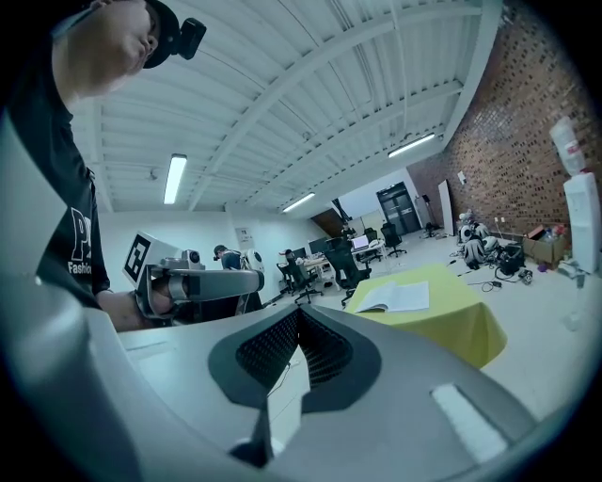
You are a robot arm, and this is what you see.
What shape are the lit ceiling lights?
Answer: Long, thin rectangles
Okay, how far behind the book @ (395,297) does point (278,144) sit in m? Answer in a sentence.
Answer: The depth of point (278,144) exceeds that of the book @ (395,297) by 1.59 m.
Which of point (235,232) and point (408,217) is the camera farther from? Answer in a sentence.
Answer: Out of point (235,232) and point (408,217), the one further from the camera is point (408,217).
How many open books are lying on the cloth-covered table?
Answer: Just one
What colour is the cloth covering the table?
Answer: The cloth on the table is yellow.
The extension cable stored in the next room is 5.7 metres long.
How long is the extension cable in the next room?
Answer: The extension cable is 5.7 metres long.
